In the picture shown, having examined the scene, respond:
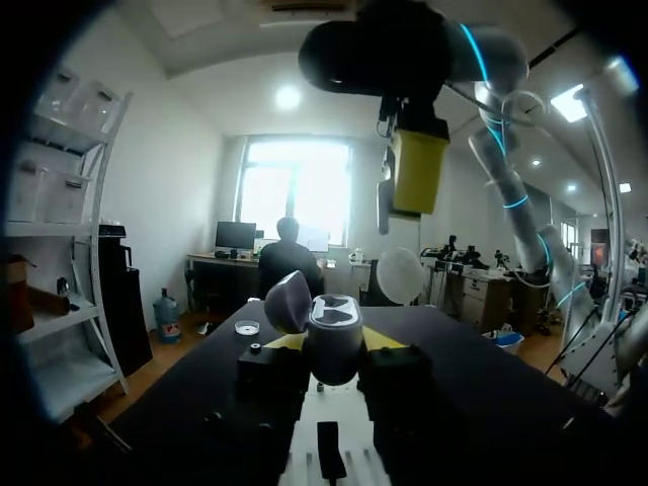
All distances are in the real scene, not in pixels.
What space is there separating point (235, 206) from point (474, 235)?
352.5cm

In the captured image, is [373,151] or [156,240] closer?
[156,240]

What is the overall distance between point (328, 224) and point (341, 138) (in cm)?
134.0

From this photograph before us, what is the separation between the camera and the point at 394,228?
2.97 m

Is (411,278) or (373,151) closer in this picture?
(411,278)

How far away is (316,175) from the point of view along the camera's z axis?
294.0 cm

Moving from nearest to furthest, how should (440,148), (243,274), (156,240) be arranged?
1. (440,148)
2. (156,240)
3. (243,274)

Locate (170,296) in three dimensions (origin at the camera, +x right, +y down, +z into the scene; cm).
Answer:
(-178.1, 52.8, 178.7)

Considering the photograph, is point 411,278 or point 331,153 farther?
point 331,153

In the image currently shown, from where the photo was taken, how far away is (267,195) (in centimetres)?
295.8

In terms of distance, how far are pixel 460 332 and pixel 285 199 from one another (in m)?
2.85

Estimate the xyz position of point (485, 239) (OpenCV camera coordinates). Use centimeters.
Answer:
(217.4, -12.0, 249.1)

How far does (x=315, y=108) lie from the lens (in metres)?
2.19

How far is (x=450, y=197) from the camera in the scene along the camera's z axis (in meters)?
2.83

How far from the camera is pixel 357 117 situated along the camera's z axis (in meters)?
2.37

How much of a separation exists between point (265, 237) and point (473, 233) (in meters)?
3.04

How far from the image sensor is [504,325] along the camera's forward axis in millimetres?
1381

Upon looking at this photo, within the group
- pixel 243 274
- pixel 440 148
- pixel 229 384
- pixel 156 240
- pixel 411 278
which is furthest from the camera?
pixel 243 274

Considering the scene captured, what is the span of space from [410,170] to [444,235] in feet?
10.64

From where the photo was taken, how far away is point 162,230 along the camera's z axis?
1.65 m

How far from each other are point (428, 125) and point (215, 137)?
3263 mm

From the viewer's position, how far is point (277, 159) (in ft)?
9.58

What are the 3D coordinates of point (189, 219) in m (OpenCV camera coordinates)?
(-1.750, -0.349, 2.156)
